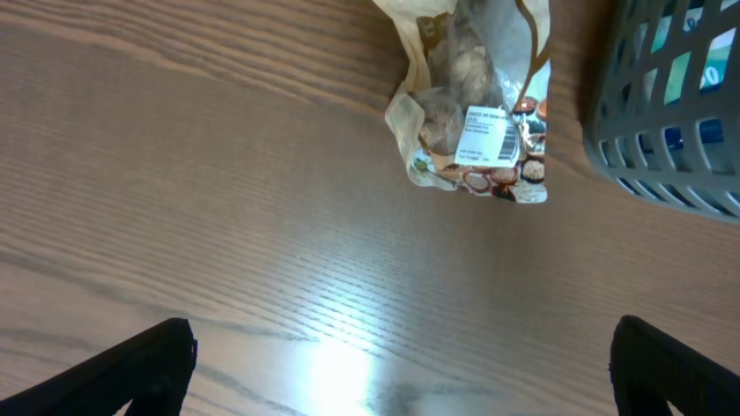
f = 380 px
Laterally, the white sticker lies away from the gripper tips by eight centimetres to the right.
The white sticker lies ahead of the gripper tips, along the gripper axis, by eighteen centimetres.
